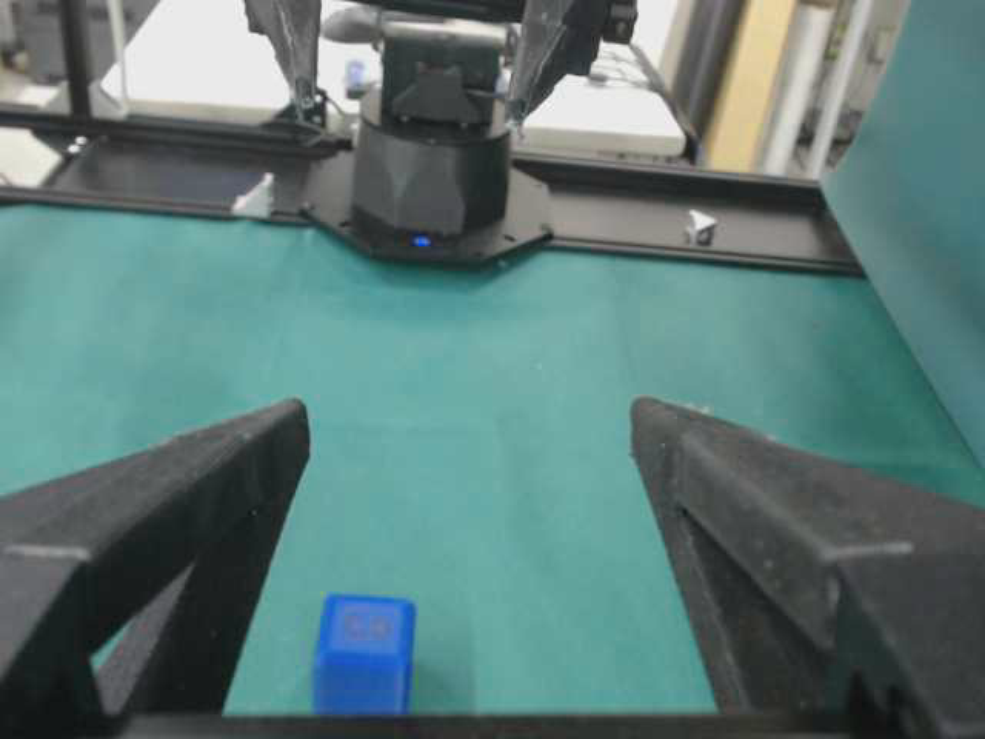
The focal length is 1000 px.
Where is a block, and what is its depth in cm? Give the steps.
Pixel: (365, 655)
Edge pixels: (315, 653), (411, 658)
Apparent span = sqrt((411 - 315)^2 + (658 - 653)^2) = 96 px
Real span ≈ 3.8 cm
Distance = focal length * real span / apparent span = 1000 * 3.8 / 96 = 39.6 cm
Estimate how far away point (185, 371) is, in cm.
59.7
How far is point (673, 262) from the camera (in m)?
0.769
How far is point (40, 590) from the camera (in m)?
0.082
